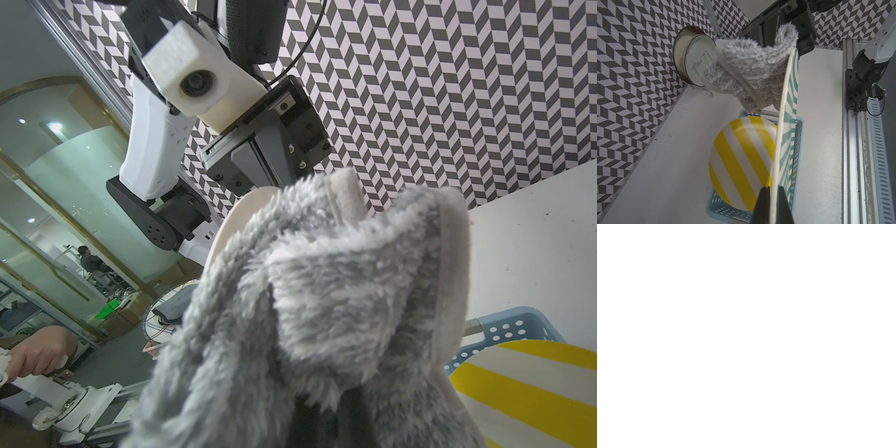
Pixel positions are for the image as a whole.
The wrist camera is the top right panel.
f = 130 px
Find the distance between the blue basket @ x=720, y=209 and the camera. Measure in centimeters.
36.8 cm
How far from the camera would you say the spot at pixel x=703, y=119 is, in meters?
0.540 m
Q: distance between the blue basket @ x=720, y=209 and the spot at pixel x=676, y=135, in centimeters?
31.0 cm
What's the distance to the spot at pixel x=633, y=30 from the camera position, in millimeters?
465 mm
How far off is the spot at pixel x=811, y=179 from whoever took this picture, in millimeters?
353 mm
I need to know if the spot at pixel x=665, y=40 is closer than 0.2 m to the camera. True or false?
False
